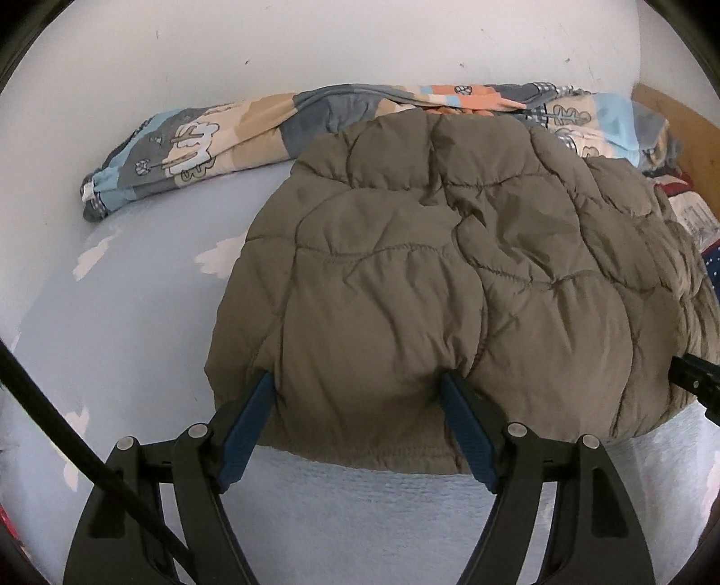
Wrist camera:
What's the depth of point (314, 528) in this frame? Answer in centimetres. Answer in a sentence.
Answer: The z-distance from the camera to point (314, 528) is 12.4 cm.
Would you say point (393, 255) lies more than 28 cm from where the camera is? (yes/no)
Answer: No.
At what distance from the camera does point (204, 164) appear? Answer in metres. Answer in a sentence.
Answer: From the viewpoint of this photo, point (204, 164) is 0.456 m away.
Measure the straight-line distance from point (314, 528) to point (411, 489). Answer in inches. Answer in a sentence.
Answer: The actual distance between point (314, 528) and point (411, 489) is close to 2.5 in.
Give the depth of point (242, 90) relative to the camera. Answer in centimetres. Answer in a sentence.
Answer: In this image, the depth of point (242, 90) is roughly 71.2 cm.
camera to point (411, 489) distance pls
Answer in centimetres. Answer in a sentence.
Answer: From the lens, point (411, 489) is about 13.7 cm away.
